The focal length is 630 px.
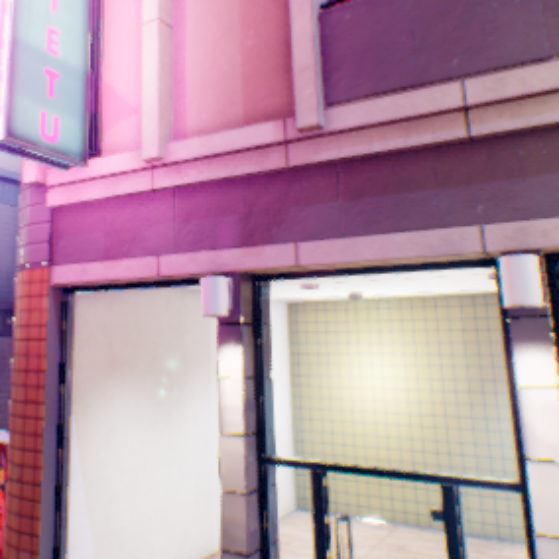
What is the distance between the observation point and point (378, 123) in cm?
621

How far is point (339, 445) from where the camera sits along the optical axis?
1416 centimetres

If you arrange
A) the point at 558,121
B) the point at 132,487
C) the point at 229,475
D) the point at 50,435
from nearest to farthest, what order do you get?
1. the point at 558,121
2. the point at 229,475
3. the point at 50,435
4. the point at 132,487

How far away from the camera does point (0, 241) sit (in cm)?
1298

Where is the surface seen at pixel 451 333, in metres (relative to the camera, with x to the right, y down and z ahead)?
(3.24, 0.96, 13.39)

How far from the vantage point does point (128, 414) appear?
950cm

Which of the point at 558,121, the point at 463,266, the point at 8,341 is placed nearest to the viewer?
the point at 558,121

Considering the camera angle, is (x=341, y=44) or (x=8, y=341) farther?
(x=8, y=341)

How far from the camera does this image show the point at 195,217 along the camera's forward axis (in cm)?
723

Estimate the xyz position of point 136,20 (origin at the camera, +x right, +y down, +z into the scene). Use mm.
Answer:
(-1884, -3422, 7774)

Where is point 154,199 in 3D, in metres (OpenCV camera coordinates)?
(-1.55, -0.99, 7.49)

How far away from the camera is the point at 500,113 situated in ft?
19.2

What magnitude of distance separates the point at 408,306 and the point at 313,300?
204 cm

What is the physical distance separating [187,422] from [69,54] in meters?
6.44

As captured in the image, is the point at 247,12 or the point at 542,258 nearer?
the point at 542,258

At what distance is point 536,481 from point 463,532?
8055mm

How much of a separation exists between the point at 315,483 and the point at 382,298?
760cm

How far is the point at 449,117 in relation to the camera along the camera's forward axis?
6019 millimetres

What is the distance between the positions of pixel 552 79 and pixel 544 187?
3.01 feet

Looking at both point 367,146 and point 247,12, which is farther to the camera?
point 247,12

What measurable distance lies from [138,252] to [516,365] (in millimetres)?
4154

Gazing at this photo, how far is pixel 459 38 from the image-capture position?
593 centimetres

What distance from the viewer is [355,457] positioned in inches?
552
